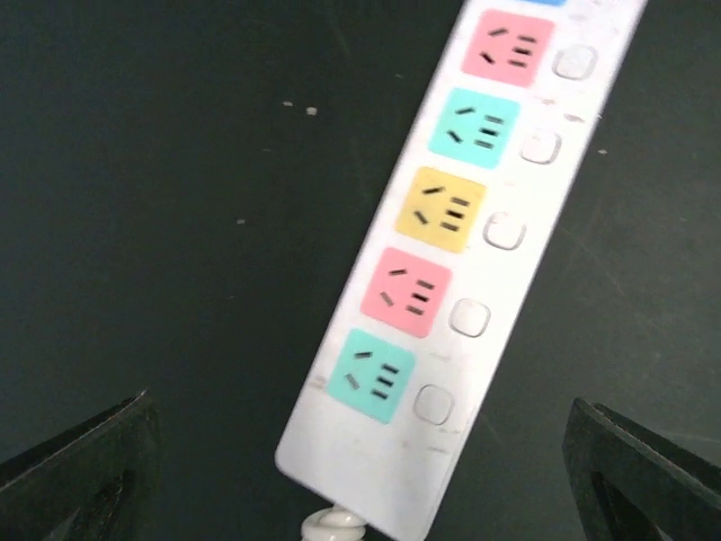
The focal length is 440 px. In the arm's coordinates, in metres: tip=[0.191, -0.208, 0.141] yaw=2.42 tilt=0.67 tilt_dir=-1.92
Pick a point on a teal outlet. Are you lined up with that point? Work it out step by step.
Teal outlet: at (372, 374)
Spot straight below the gripper: (433, 388)
Offset right in the image: about -0.028 m
Offset up in the image: about 0.005 m
Image right, in the arm's axes = (cos(yaw), sin(yaw)) = (cos(2.42), sin(2.42)) = (-0.751, 0.661)
Image up, in the arm's axes = (-sin(yaw), cos(yaw)) = (-0.661, -0.751)
Move = offset right * image right + offset up * image up = -0.028 * (-0.751, 0.661) + 0.005 * (-0.661, -0.751) = (0.018, -0.022) m
New position = tip + move = (0.191, -0.208) + (0.018, -0.022) = (0.209, -0.230) m
Length of the move = sqrt(0.018^2 + (-0.022)^2) = 0.028 m
Lined up (within 0.02 m)? 0.028 >= 0.02, so no
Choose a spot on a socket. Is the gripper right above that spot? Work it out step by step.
Socket: at (407, 290)
Spot straight below the gripper: (433, 388)
Offset right in the image: about -0.011 m
Offset up in the image: about 0.044 m
Image right, in the arm's axes = (cos(yaw), sin(yaw)) = (cos(2.42), sin(2.42)) = (-0.751, 0.661)
Image up, in the arm's axes = (-sin(yaw), cos(yaw)) = (-0.661, -0.751)
Move = offset right * image right + offset up * image up = -0.011 * (-0.751, 0.661) + 0.044 * (-0.661, -0.751) = (-0.021, -0.040) m
New position = tip + move = (0.191, -0.208) + (-0.021, -0.040) = (0.170, -0.248) m
Length of the move = sqrt((-0.021)^2 + (-0.040)^2) = 0.045 m
Lined up (within 0.02 m)? 0.045 >= 0.02, so no
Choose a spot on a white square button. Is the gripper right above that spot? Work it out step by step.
White square button: at (469, 316)
Spot straight below the gripper: (433, 388)
Offset right in the image: about 0.016 m
Offset up in the image: about 0.032 m
Image right, in the arm's axes = (cos(yaw), sin(yaw)) = (cos(2.42), sin(2.42)) = (-0.751, 0.661)
Image up, in the arm's axes = (-sin(yaw), cos(yaw)) = (-0.661, -0.751)
Move = offset right * image right + offset up * image up = 0.016 * (-0.751, 0.661) + 0.032 * (-0.661, -0.751) = (-0.033, -0.013) m
New position = tip + move = (0.191, -0.208) + (-0.033, -0.013) = (0.158, -0.221) m
Length of the move = sqrt((-0.033)^2 + (-0.013)^2) = 0.035 m
Lined up (within 0.02 m)? 0.035 >= 0.02, so no
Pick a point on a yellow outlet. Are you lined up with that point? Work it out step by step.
Yellow outlet: at (442, 205)
Spot straight below the gripper: (433, 388)
Offset right in the image: about 0.006 m
Offset up in the image: about 0.083 m
Image right, in the arm's axes = (cos(yaw), sin(yaw)) = (cos(2.42), sin(2.42)) = (-0.751, 0.661)
Image up, in the arm's axes = (-sin(yaw), cos(yaw)) = (-0.661, -0.751)
Move = offset right * image right + offset up * image up = 0.006 * (-0.751, 0.661) + 0.083 * (-0.661, -0.751) = (-0.059, -0.058) m
New position = tip + move = (0.191, -0.208) + (-0.059, -0.058) = (0.132, -0.266) m
Length of the move = sqrt((-0.059)^2 + (-0.058)^2) = 0.083 m
Lined up (within 0.02 m)? 0.083 >= 0.02, so no
